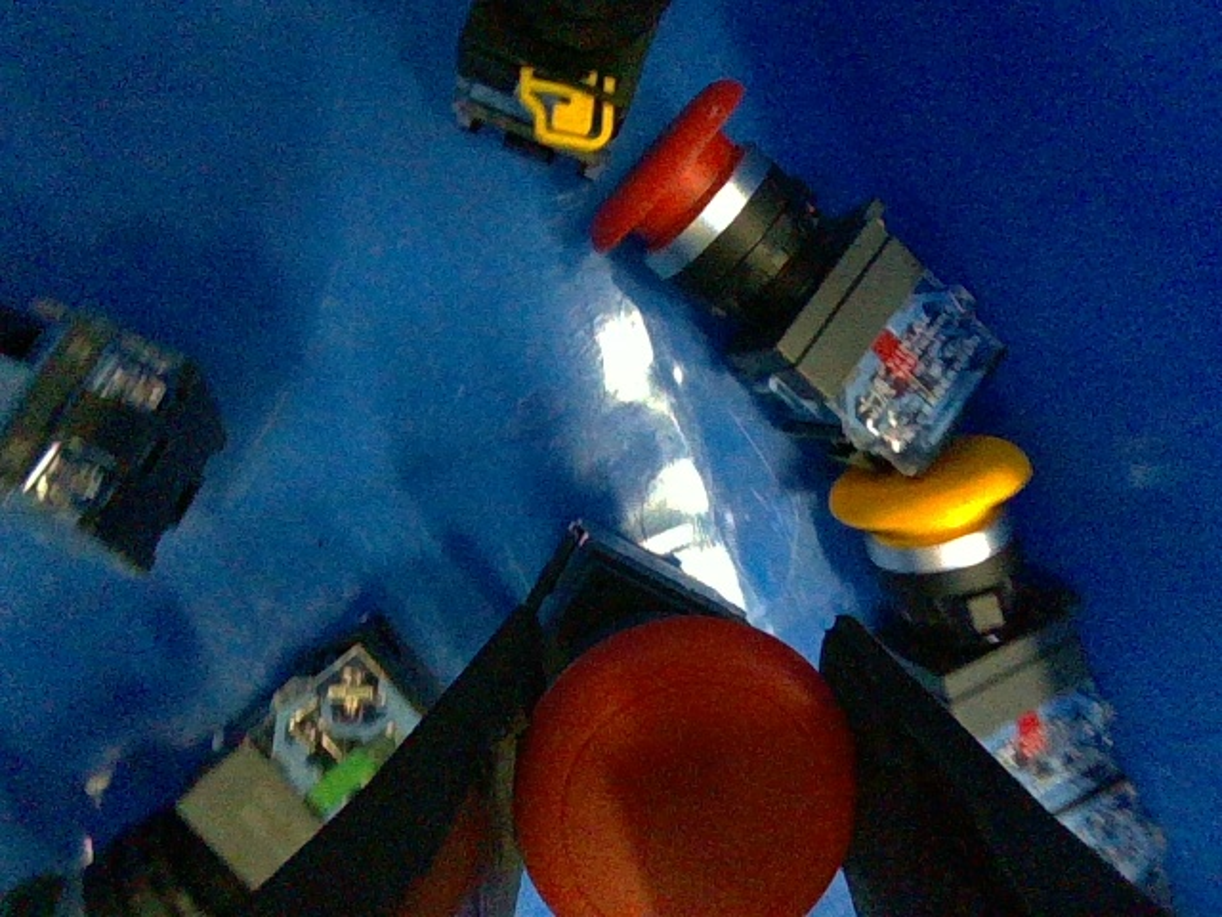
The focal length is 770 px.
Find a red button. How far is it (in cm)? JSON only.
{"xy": [682, 770], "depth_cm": 7.5}
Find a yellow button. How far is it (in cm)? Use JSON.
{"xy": [930, 484], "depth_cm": 14.0}
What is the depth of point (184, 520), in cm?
14.1
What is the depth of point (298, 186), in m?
0.142
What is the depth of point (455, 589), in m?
0.152
